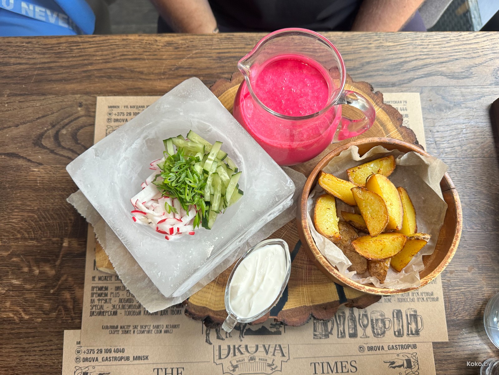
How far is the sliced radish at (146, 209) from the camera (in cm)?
40.8
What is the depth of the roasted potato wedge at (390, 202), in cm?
42.1
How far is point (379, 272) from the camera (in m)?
0.423
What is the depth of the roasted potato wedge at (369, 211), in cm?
41.1
